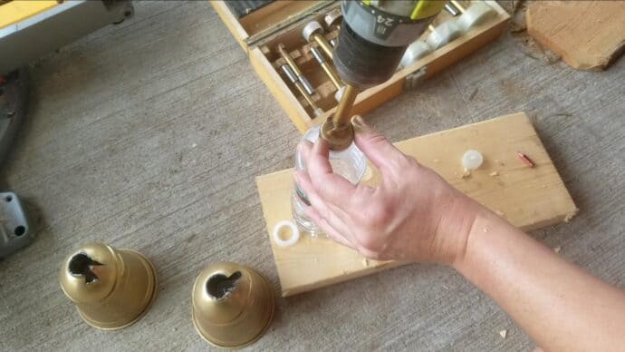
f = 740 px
Length of the straight line joining the brass bell near (109, 285) and the glass jar near (340, 166)? No need to be exact.
28 cm

the brass bell near (109, 285) how wide
No need to be exact.
11 cm

Which object, the scrap wood block near (441, 156) or the glass jar near (340, 166), has the longer longest side?
the scrap wood block

Which is nearer in depth, the metal drill bit near (301, 89) or the brass bell near (109, 285)?
the brass bell

